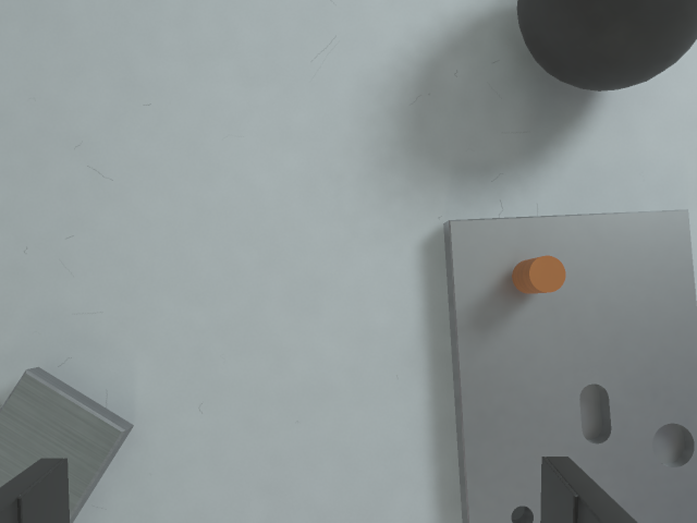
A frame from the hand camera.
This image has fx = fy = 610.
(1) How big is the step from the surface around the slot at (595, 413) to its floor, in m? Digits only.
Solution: 0.006
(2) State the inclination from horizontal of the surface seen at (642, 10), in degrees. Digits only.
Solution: 36
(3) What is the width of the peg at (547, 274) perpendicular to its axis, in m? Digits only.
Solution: 0.011
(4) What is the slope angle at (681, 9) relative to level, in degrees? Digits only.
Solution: 37
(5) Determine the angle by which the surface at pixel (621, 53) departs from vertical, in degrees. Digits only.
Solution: 27
